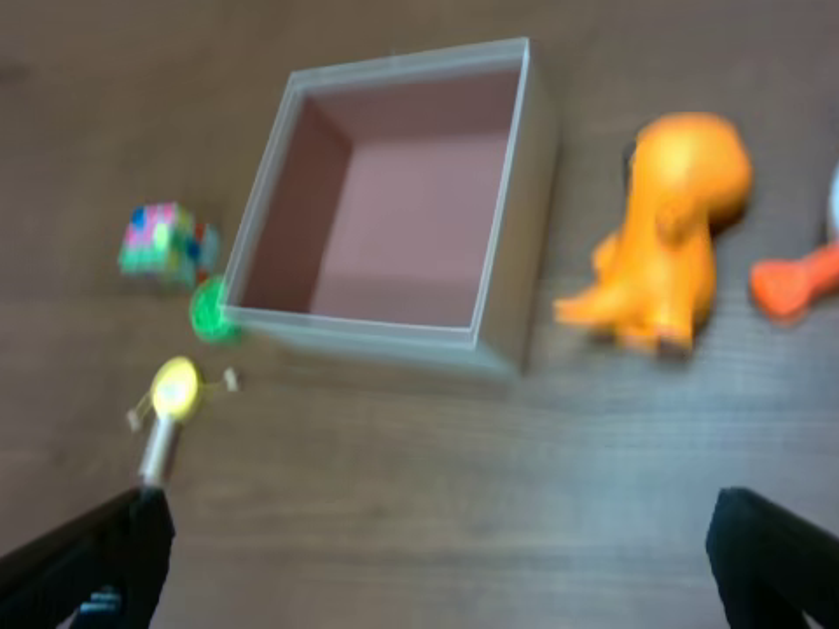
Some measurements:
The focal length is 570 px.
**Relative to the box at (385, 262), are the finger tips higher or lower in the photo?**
lower

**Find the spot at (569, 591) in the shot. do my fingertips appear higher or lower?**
higher

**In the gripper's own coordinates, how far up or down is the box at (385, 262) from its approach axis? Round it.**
down: 8 centimeters

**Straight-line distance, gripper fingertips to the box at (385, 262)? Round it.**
36 centimeters

